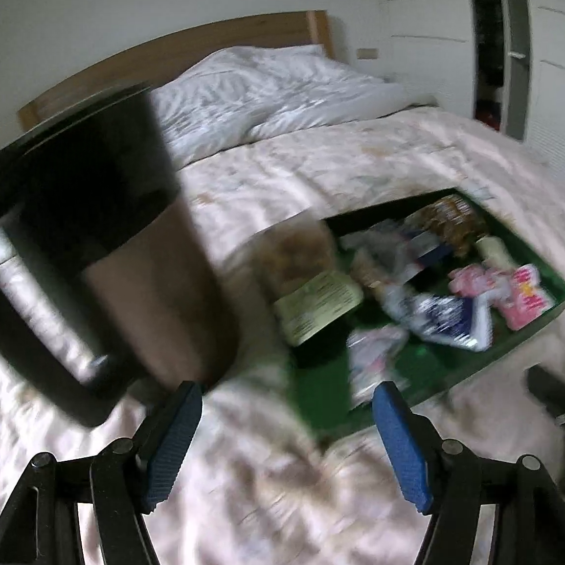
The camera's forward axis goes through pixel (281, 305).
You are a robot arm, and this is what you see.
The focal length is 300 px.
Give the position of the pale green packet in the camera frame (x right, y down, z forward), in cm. (3.7, -1.1, 24.2)
